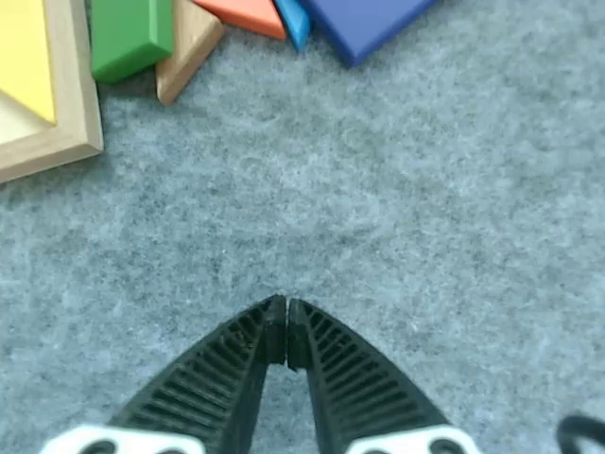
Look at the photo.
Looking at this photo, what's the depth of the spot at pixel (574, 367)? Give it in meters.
0.128 m.
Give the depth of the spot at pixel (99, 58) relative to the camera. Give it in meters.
0.149 m.
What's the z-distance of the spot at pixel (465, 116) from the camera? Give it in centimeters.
14.3 cm.
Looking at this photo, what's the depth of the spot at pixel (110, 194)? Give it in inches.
6.0 in.
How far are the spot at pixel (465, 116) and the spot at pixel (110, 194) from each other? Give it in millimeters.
126 mm.
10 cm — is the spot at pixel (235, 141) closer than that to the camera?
No.
